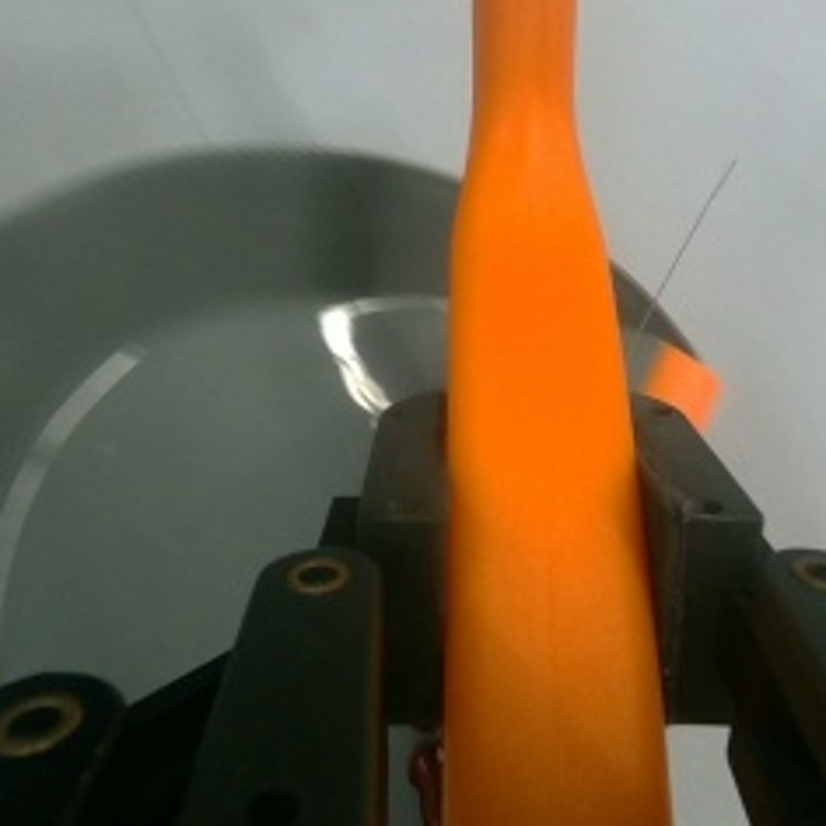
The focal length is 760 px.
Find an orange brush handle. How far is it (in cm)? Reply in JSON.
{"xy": [554, 712], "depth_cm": 7.2}
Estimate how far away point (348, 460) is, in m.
0.174
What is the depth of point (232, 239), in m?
0.178
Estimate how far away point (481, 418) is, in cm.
9.0
